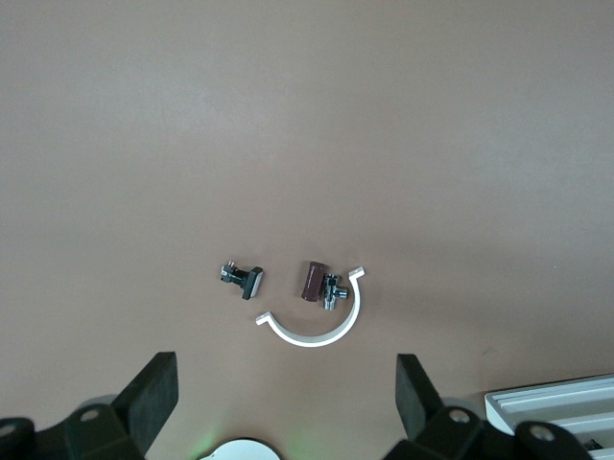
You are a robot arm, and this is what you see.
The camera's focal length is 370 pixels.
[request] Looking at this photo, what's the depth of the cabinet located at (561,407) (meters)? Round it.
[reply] 0.64
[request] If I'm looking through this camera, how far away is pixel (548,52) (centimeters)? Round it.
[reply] 56
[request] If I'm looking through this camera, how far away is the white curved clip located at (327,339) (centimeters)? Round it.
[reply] 63
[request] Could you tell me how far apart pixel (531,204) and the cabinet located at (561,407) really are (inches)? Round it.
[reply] 14
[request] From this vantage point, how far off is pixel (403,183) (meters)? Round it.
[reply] 0.60
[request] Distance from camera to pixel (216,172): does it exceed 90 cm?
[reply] no
